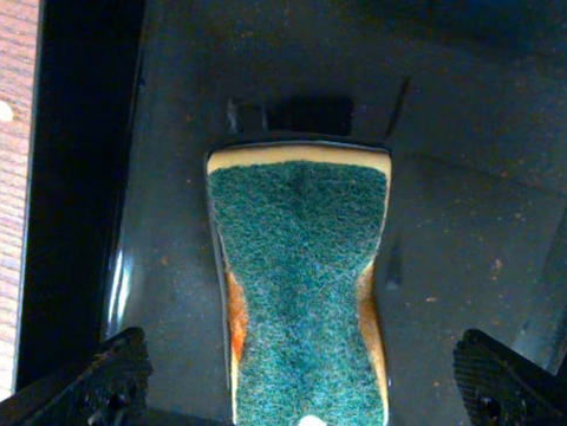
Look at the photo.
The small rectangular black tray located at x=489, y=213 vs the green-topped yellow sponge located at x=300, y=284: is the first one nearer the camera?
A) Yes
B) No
B

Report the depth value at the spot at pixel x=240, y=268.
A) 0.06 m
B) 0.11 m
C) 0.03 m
B

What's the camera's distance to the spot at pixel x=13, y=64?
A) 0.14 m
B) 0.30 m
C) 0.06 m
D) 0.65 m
A

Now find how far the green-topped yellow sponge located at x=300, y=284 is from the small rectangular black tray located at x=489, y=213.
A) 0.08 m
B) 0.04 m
A

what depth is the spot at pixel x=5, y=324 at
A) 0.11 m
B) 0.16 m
B

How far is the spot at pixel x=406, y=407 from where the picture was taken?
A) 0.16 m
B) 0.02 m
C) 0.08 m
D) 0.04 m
A

